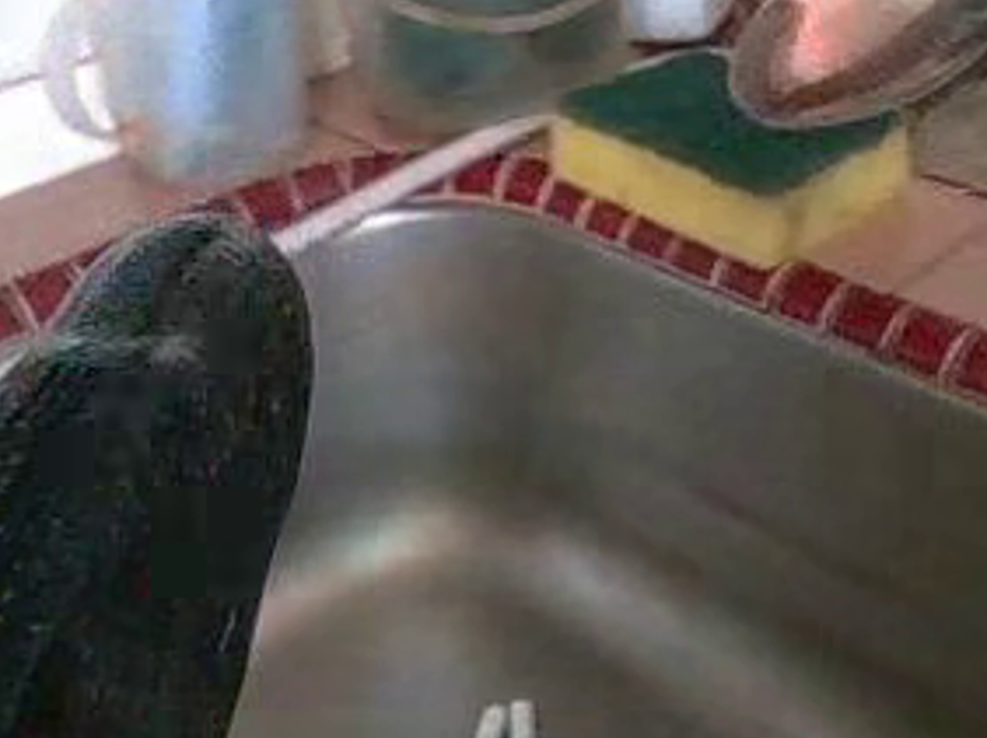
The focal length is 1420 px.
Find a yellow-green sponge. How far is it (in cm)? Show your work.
Pixel: (656, 138)
Endpoints: (566, 99), (876, 208)
Apparent size = sqrt((876 - 566)^2 + (208 - 99)^2) = 329 px
Physical size: about 10.5 cm
Distance from the camera = focal length * physical size / apparent size = 1420 * 10.5 / 329 = 45.3 cm
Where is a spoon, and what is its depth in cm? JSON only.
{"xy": [890, 12], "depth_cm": 32.2}
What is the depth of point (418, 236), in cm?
47.5
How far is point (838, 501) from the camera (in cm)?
40.5
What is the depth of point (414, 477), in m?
0.51
